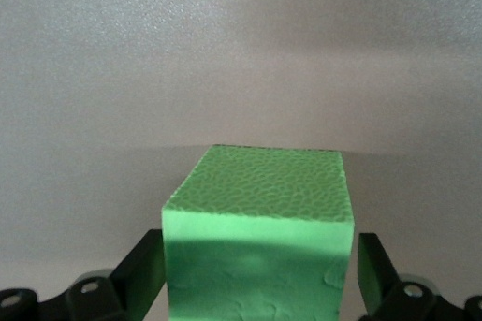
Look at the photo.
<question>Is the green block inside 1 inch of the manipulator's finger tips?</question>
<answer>No.</answer>
